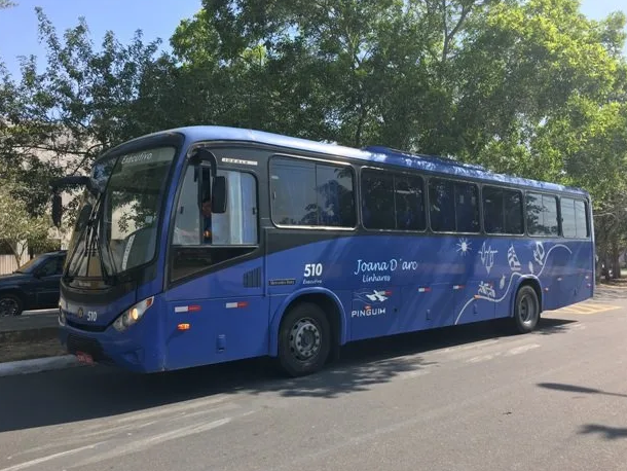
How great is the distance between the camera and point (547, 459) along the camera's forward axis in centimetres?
486

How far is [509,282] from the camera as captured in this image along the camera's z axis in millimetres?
12050

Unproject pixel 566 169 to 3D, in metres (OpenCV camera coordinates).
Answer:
(8.13, -2.13, 18.63)

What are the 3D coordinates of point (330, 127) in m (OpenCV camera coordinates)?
(0.42, -2.68, 14.36)

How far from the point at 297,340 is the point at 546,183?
8095 mm

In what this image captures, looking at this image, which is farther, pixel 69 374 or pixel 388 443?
pixel 69 374

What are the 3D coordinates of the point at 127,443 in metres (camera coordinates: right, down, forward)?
(-1.72, 1.94, 5.43)

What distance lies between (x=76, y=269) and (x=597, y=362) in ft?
25.5

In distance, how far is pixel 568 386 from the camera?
7485mm

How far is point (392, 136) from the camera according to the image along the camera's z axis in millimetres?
13448

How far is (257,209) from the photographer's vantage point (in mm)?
7638

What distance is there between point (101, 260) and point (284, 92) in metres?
8.04

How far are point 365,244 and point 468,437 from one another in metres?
4.03

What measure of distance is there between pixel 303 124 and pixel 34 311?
32.4 ft

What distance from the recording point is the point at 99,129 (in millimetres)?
12729

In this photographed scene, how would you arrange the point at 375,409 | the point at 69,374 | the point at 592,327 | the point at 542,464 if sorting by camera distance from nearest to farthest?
the point at 542,464 → the point at 375,409 → the point at 69,374 → the point at 592,327

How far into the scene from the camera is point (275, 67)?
13952 millimetres

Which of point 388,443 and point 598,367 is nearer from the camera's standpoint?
point 388,443

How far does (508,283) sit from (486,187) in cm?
209

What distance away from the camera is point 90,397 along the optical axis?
7246mm

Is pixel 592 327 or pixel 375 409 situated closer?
pixel 375 409

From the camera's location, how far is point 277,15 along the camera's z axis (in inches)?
534

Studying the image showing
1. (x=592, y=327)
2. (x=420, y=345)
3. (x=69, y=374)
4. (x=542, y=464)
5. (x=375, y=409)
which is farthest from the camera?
(x=592, y=327)
